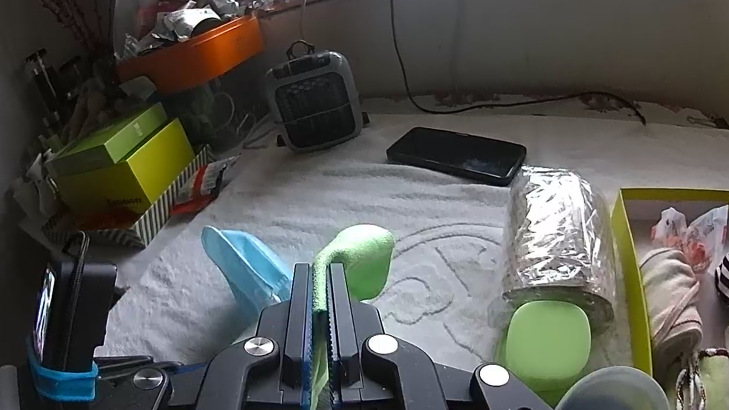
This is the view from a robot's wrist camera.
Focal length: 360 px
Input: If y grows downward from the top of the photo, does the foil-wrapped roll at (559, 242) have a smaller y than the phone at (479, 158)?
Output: no
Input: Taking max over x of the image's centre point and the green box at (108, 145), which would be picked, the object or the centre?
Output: the centre
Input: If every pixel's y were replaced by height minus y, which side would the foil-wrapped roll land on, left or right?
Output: right
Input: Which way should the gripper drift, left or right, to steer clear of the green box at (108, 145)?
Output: right
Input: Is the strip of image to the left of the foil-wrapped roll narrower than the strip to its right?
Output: no
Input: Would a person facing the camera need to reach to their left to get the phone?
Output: yes
